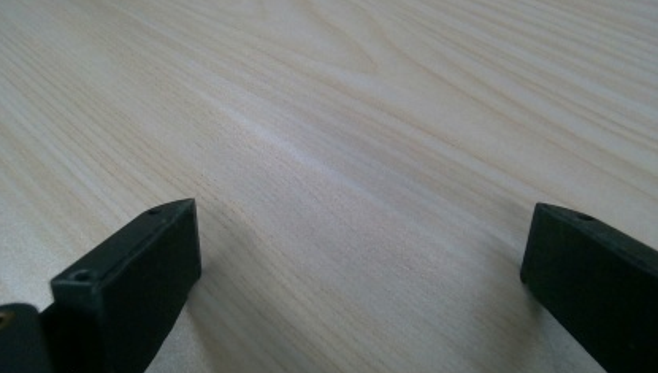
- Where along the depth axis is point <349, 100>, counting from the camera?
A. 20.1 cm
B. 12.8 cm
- B
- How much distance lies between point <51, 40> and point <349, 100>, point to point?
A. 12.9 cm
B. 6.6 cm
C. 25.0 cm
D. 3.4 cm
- A
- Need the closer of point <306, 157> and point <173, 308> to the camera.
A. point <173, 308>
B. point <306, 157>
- A
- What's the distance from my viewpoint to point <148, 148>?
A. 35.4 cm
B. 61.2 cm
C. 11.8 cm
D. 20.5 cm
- C
